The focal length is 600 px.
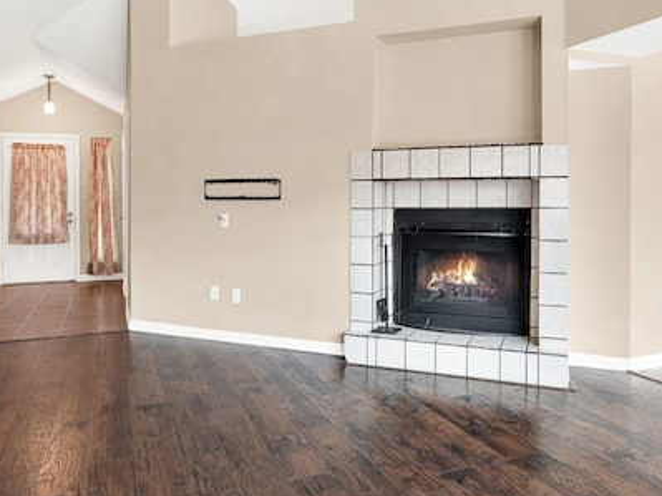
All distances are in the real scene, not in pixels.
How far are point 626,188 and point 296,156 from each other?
2.15m

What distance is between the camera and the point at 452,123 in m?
3.77

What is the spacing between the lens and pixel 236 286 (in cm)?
444

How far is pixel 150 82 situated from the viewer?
4659 millimetres

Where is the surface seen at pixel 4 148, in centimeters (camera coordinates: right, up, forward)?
(-413, 126, 747)

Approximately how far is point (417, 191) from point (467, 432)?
5.59 feet

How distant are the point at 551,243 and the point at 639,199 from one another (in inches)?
29.4

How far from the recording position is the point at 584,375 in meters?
3.64

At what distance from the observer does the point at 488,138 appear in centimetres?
368

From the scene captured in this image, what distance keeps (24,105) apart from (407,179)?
5.90 metres

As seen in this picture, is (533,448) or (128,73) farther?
(128,73)

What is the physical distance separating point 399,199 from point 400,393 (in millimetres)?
1329

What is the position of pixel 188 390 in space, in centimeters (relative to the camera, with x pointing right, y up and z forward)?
(-80, -79, 337)

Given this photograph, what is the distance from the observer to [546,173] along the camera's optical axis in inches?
135

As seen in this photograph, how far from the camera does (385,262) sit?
4041mm

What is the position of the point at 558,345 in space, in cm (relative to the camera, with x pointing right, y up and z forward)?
(130, -56, 344)

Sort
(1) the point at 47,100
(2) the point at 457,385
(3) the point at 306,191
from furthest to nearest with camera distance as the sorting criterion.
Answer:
1. (1) the point at 47,100
2. (3) the point at 306,191
3. (2) the point at 457,385

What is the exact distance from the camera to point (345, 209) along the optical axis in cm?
401

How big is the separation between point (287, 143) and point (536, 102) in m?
1.67

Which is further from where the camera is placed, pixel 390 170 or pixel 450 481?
pixel 390 170

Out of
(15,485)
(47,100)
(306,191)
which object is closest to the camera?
(15,485)

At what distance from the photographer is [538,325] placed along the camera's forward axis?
3.62 m

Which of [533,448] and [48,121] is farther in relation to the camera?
[48,121]
